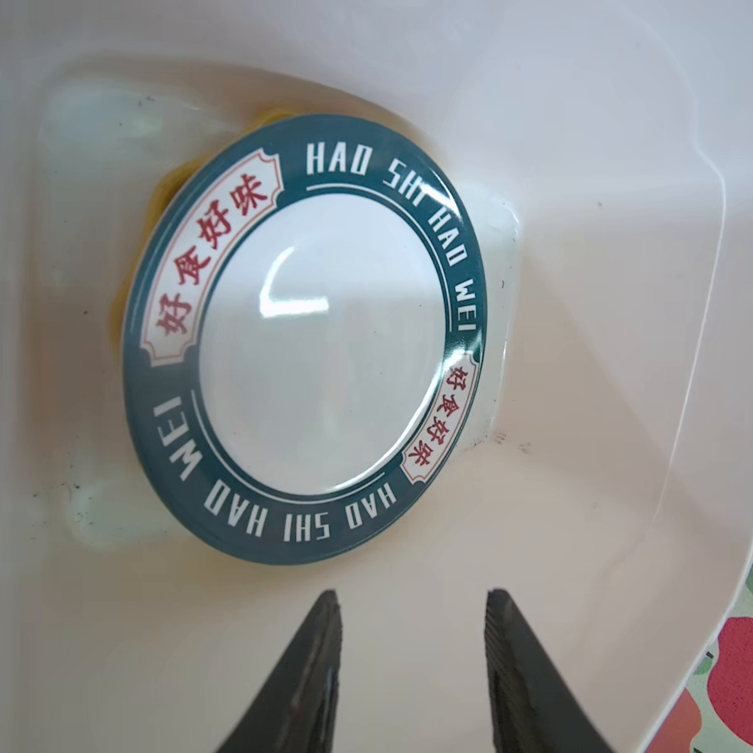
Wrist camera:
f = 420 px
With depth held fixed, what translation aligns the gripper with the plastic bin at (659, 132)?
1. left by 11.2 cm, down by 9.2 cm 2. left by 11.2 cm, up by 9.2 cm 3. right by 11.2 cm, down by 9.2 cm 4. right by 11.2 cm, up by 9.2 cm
4
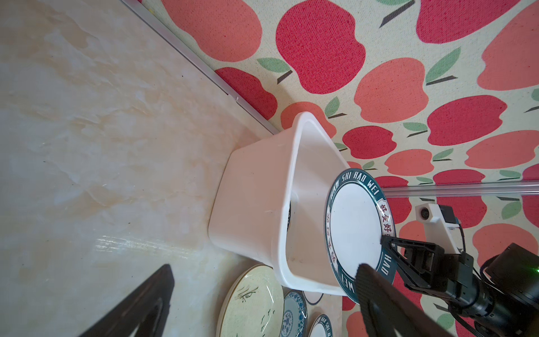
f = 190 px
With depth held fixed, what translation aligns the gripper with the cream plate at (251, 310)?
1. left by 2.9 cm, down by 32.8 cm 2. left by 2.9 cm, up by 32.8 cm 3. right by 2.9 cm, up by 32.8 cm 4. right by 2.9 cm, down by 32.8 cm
1
